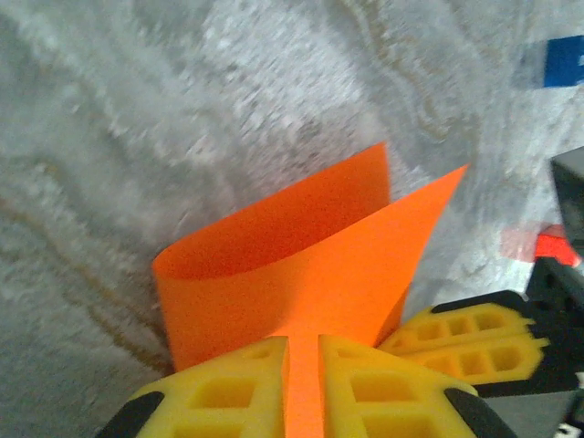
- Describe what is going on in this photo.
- A gripper with yellow fingers is at the bottom of the view, with a folded or curled orange sheet, which looks like paper or felt, at its fingertips. The sheet is over a mottled grey surface. Off to the right are a blue block and a red one, partly cut off or hidden.
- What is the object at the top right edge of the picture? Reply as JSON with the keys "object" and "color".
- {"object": "small block", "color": "blue"}
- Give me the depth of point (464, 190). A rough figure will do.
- 0.19 m
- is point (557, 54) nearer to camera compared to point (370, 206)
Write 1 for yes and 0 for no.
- 0
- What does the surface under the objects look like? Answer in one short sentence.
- It is a shiny, mottled grey surface with brownish veins, like stone or marble.
